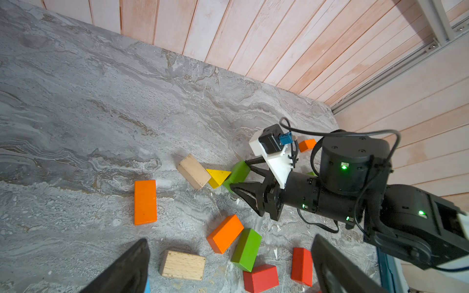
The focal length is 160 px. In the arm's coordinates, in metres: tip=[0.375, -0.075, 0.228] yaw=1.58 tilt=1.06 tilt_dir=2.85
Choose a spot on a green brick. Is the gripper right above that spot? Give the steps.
Green brick: at (245, 254)
Going straight down, the gripper lands at: (167, 246)
Error right in the image ≈ 0.127 m
Error up in the image ≈ -0.011 m
Image right, in the arm's axes = (cos(yaw), sin(yaw)) = (cos(1.58), sin(1.58)) = (-0.009, 1.000)
Image up, in the arm's axes = (-sin(yaw), cos(yaw)) = (-1.000, -0.009)
Move = error right × image right + error up × image up = 0.127 × (-0.009, 1.000) + (-0.011) × (-1.000, -0.009) = (0.010, 0.127) m
New position = tip + move = (0.375, -0.075) + (0.010, 0.127) = (0.385, 0.052) m
Distance to move = √(0.010² + 0.127²) = 0.127 m
Lined up (within 0.02 m)? 0.127 ≥ 0.02, so no
